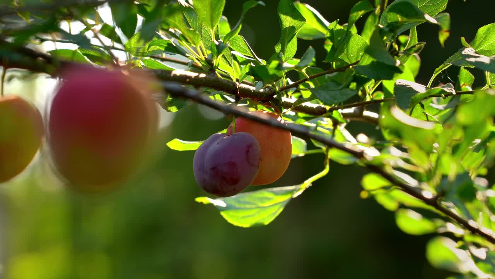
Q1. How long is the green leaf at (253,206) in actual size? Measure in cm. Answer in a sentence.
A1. The longest visible dimension of the green leaf at (253,206) is 6.0 cm.

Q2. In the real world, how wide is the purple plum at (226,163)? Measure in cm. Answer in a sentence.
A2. The purple plum at (226,163) is approximately 3.3 cm in width.

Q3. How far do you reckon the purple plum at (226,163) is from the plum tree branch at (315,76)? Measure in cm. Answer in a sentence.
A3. The segment joining the purple plum at (226,163) and the plum tree branch at (315,76) has a length of 6.8 cm.

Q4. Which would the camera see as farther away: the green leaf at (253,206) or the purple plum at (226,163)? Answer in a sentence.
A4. Of the green leaf at (253,206) and the purple plum at (226,163), the one sitting further away is the green leaf.

